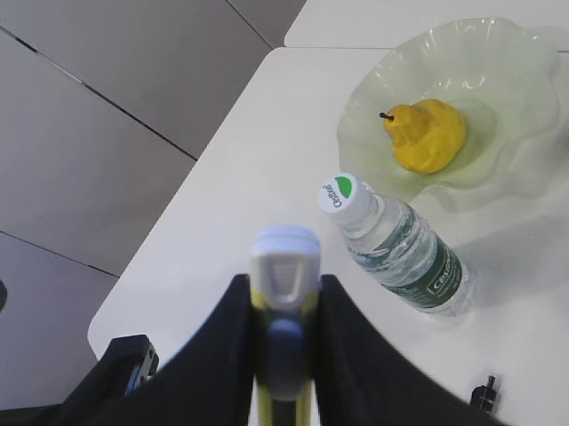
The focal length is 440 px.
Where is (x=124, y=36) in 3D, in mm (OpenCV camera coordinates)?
(-395, -390, 1074)

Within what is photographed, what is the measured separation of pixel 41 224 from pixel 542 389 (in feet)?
3.586

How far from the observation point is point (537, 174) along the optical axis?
0.395 meters

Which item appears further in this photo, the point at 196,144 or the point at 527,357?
the point at 196,144

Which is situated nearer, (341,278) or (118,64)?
(341,278)

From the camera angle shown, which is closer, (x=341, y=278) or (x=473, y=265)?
(x=473, y=265)

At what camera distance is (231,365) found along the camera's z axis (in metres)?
0.075

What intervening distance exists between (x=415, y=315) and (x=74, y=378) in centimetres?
117.3

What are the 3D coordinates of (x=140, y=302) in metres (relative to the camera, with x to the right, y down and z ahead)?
(-0.235, 0.172, 0.709)

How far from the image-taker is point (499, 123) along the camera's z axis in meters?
0.440

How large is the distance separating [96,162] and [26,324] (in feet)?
1.464

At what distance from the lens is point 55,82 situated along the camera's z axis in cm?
100.8

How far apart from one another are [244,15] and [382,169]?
0.959 metres

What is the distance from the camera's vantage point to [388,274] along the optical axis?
320mm

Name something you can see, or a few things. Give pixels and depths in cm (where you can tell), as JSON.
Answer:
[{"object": "glass plate", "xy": [497, 61]}, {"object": "pear", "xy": [427, 134], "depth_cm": 41.8}, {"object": "water bottle", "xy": [400, 245]}]

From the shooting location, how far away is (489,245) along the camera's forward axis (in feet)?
1.278

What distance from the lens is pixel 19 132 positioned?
39.00 inches

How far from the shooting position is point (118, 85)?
1.097m
